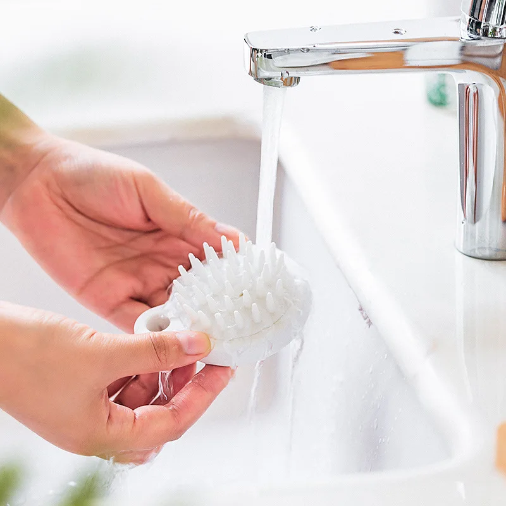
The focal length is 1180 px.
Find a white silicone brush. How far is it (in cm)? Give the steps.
Location: (236, 303)
Edges: (137, 319), (309, 295)
Apparent span = √((309 − 137)² + (319 − 295)²) = 174 px
True span ≈ 9.3 cm
Distance = focal length × true span ÷ apparent span = 1180 × 9.3 ÷ 174 = 63.1 cm
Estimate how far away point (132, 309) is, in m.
0.747
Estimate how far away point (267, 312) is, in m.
0.629
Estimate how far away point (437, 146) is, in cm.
79.6
